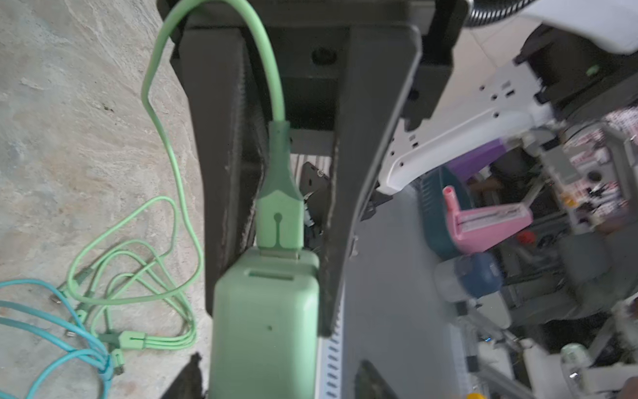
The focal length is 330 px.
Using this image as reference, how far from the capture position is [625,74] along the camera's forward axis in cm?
29.9

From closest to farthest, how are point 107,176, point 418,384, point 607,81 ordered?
point 607,81 < point 107,176 < point 418,384

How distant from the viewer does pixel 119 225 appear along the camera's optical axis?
1.059 ft

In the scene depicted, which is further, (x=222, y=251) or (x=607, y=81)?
(x=607, y=81)

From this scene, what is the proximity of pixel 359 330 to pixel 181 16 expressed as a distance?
50.6 centimetres

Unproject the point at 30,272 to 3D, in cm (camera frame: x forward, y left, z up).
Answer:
(25.6, 25.0, -5.9)

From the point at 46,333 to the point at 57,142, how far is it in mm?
178

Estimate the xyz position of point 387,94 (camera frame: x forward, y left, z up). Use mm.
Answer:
(98, -19, 29)

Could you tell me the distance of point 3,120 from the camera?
0.278 m

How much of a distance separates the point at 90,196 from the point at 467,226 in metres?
0.743

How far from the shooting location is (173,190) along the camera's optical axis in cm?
38.7

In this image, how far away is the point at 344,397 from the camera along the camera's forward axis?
45.6cm

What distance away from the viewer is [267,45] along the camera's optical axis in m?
0.094

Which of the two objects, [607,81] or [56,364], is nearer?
[56,364]

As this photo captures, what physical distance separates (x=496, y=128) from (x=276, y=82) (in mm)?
352

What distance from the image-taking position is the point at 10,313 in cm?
23.7

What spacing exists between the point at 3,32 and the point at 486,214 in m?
0.884

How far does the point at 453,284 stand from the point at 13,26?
2.746 feet

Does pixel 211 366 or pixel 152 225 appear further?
pixel 152 225

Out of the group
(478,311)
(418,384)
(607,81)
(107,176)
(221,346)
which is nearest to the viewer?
(221,346)

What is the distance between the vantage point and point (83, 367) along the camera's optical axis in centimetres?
26.2

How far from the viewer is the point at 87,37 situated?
1.235 feet

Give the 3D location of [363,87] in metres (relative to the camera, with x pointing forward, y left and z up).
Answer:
(0.098, -0.013, 0.031)
